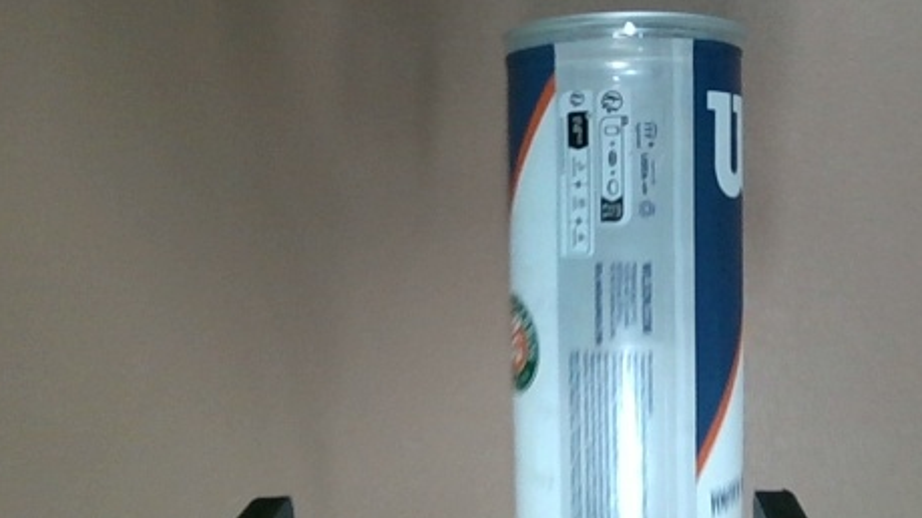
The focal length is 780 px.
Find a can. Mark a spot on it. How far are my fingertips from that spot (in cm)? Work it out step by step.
Where the fingertips would meet: at (525, 506), depth ~ 16.4 cm
Can: at (623, 99), depth ~ 17.3 cm
Forward = object depth - fingertip depth = 17.3 - 16.4 = 0.9 cm
Right of the fingertips ~ 2.1 cm
Down from the fingertips ~ -8.7 cm
Distance = sqrt(forward**2 + right**2 + down**2) = sqrt(0.9**2 + 2.1**2 + (-8.7)**2) = 9.0 cm
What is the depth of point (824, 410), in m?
0.284
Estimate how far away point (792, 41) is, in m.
0.278
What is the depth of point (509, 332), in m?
0.293
